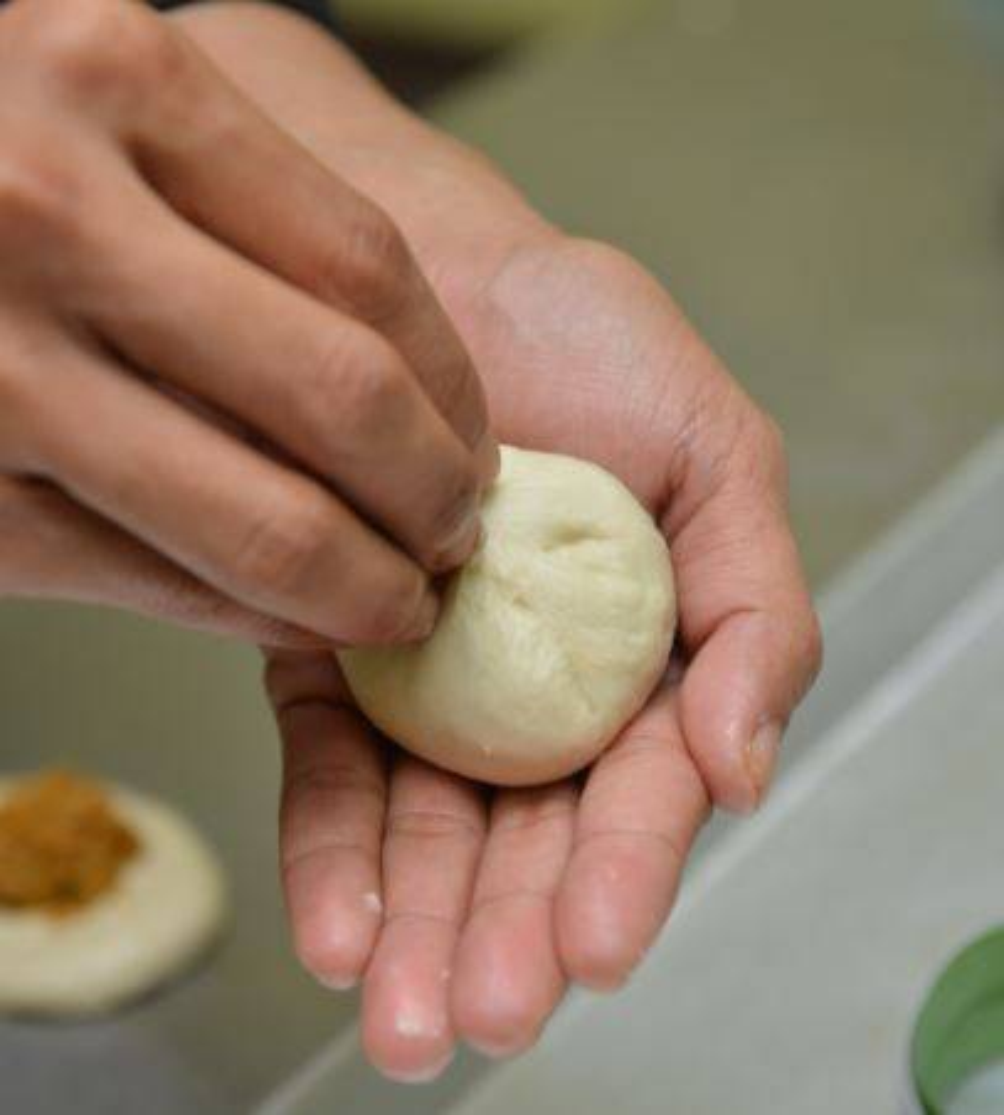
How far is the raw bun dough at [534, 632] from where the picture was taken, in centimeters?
49.0 centimeters
